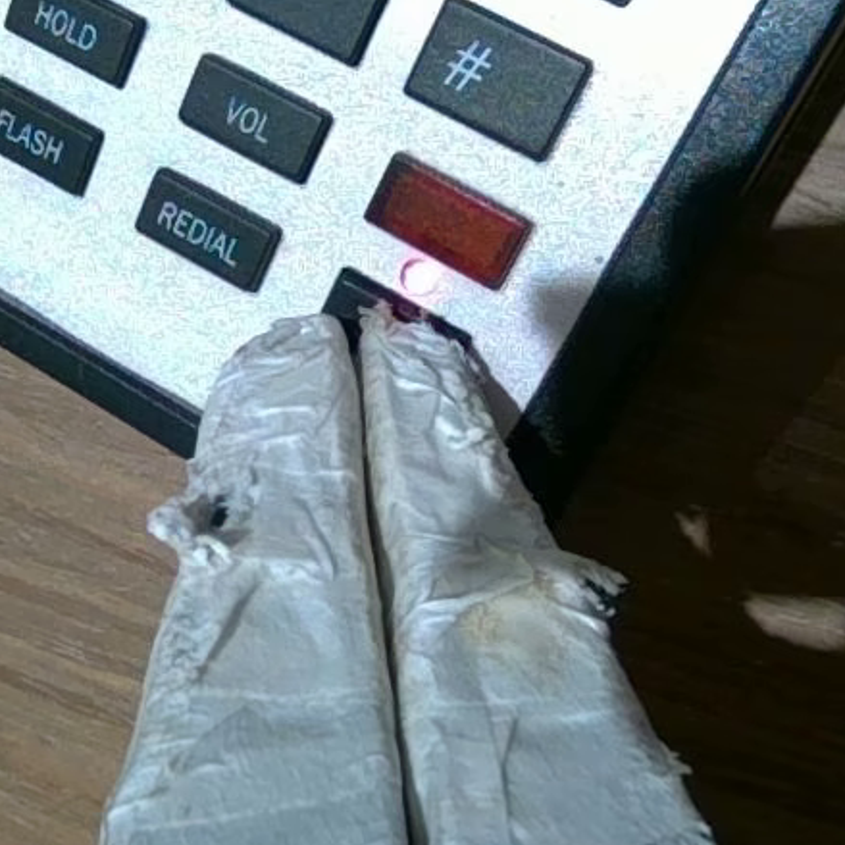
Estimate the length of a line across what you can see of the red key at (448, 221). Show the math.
Real size ≈ 1.5 cm
Edge pixels: (380, 185), (516, 258)
Size in the image = sqrt((516 - 380)^2 + (258 - 185)^2) = 154 px
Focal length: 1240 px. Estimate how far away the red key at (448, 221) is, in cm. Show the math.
Distance from the camera = focal length * real size / size in the image = 1240 * 1.5 / 154 = 12.1 cm
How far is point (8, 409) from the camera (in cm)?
16.7
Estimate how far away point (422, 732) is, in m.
0.079
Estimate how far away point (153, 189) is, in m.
0.128
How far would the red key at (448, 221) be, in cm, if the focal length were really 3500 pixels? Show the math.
Distance from the camera = focal length * real size / size in the image = 3500 * 1.5 / 154 = 34.1 cm
